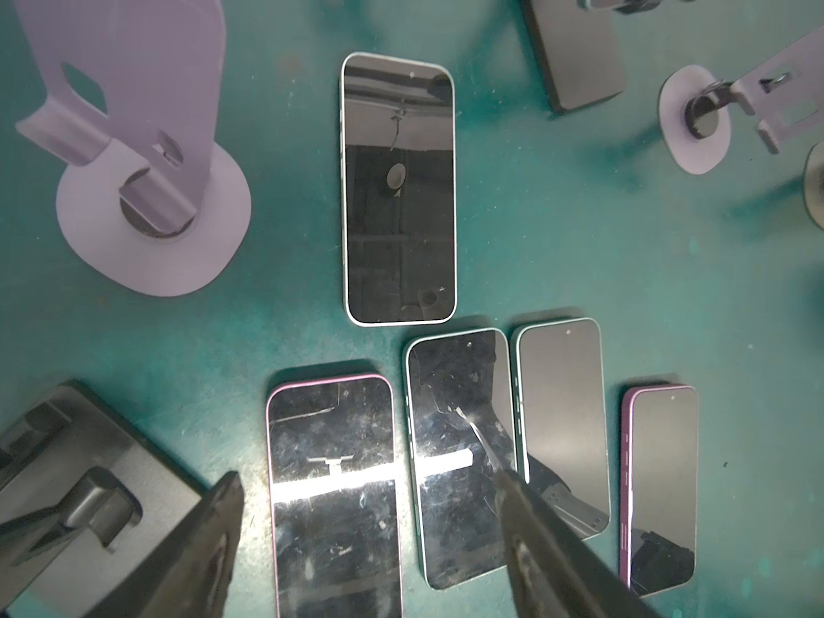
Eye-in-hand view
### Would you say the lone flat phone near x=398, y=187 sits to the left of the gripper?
No

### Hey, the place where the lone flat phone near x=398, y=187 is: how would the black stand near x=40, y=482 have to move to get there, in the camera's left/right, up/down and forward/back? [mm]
164 mm right, 140 mm up, 55 mm forward

